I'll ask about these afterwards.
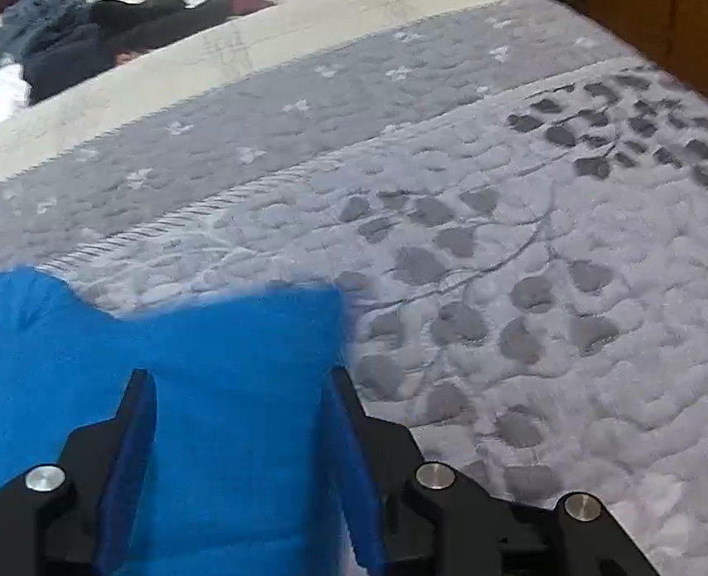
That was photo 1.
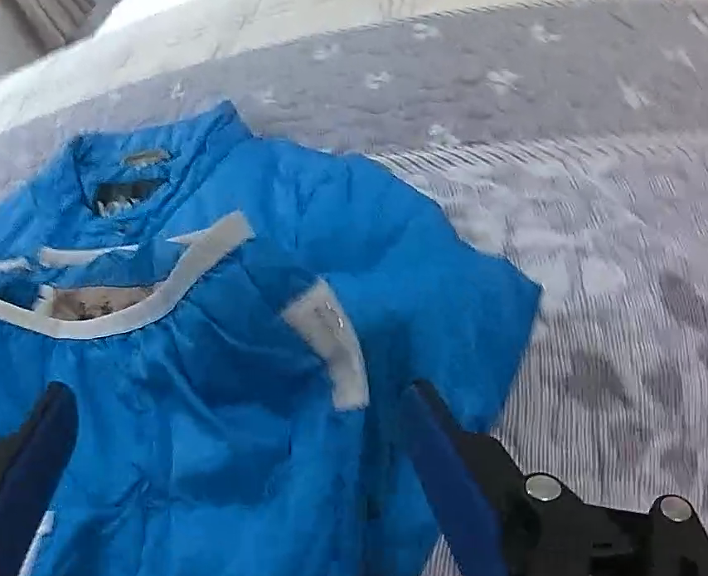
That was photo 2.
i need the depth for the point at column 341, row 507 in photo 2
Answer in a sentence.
Relative to the camera, the point at column 341, row 507 in photo 2 sits at a depth of 0.16m.

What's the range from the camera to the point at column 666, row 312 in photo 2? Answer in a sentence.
Seen from the camera, the point at column 666, row 312 in photo 2 lies at a depth of 0.20m.

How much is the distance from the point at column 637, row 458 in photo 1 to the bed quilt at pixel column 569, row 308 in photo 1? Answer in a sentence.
As the crow flies, the point at column 637, row 458 in photo 1 to the bed quilt at pixel column 569, row 308 in photo 1 is 0.08m.

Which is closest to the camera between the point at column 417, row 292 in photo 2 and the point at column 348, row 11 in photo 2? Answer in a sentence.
The point at column 417, row 292 in photo 2 and the point at column 348, row 11 in photo 2 differ in depth, and the closer of them is the point at column 417, row 292 in photo 2.

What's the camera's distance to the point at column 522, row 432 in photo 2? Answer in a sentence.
The camera sees the point at column 522, row 432 in photo 2 at a depth of 0.20m.

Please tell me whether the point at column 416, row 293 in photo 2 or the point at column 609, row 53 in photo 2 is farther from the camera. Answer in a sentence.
Comparing how far the point at column 416, row 293 in photo 2 and the point at column 609, row 53 in photo 2 are from the camera, the farther is the point at column 609, row 53 in photo 2.

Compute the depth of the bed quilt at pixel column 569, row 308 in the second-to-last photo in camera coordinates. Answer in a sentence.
The depth at the bed quilt at pixel column 569, row 308 in the second-to-last photo is 0.23m.

